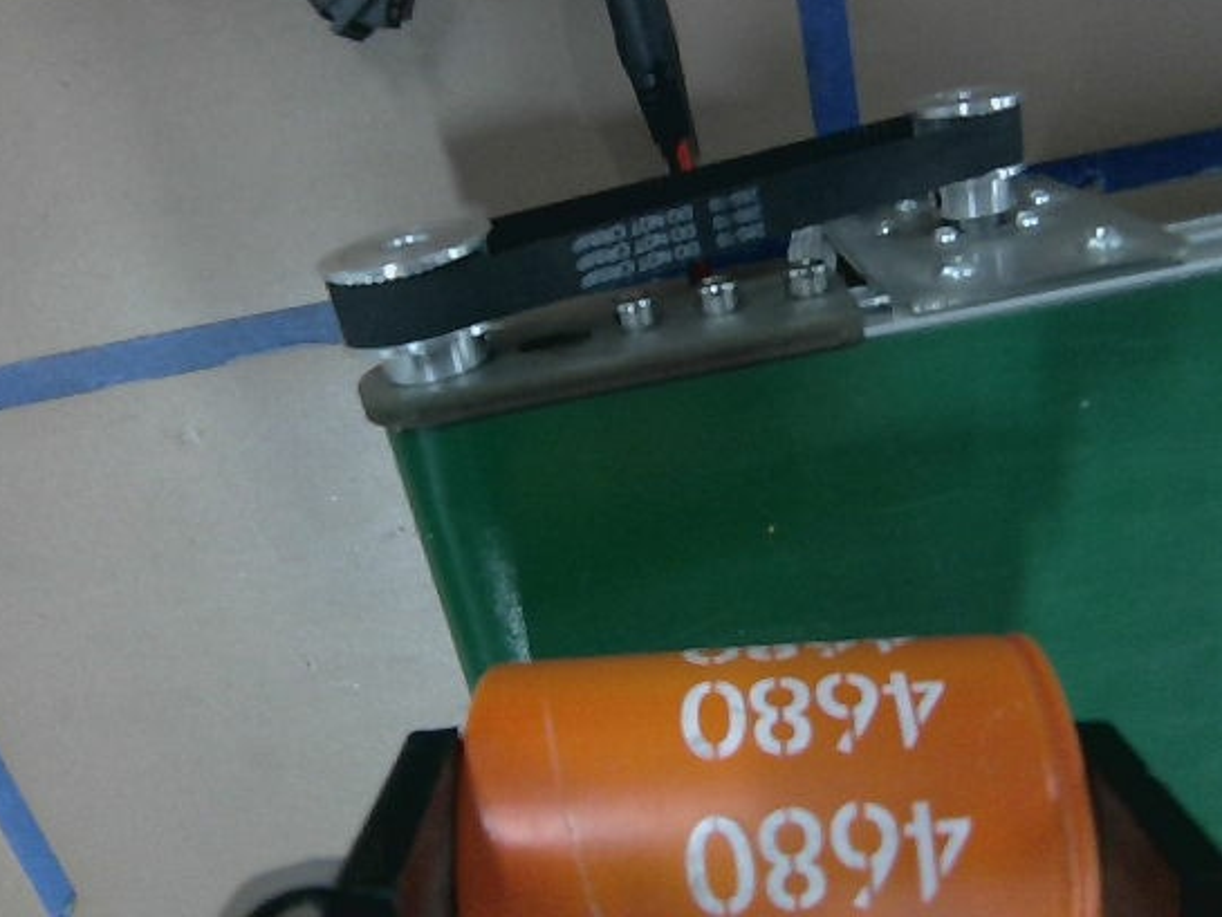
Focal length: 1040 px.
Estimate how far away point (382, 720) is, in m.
0.273
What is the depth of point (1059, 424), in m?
0.175
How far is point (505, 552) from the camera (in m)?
0.175
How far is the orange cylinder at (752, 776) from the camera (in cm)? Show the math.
Real span: about 7.8 cm
Edge pixels: (463, 776), (1084, 776)
Apparent span = 1084 - 463 = 621 px
Depth = focal length * real span / apparent span = 1040 * 7.8 / 621 = 13.1 cm
